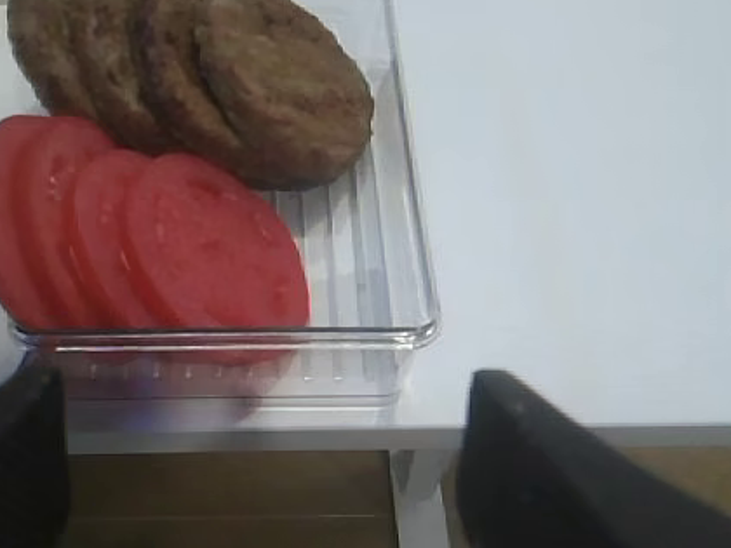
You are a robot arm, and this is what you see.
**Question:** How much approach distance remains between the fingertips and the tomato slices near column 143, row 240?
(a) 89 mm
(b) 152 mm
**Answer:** (b) 152 mm

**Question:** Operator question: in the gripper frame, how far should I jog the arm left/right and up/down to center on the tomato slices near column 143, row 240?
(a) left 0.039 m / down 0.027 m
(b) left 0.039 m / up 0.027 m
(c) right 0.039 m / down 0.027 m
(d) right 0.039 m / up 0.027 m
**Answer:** (a) left 0.039 m / down 0.027 m

